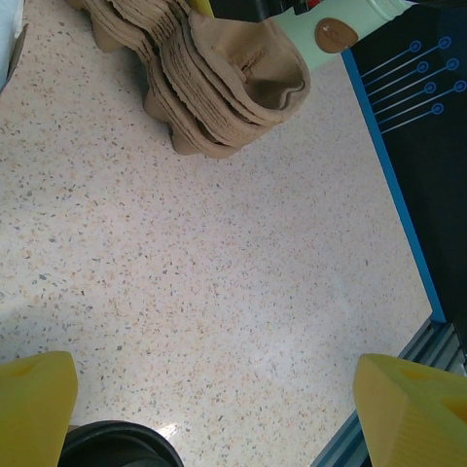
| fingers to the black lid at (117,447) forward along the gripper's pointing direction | 1.3 inches |
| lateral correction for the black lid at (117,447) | left |
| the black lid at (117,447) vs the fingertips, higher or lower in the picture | lower |
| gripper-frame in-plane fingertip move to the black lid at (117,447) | left: 1.6 inches, down: 3.1 inches |
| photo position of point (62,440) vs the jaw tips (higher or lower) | lower |
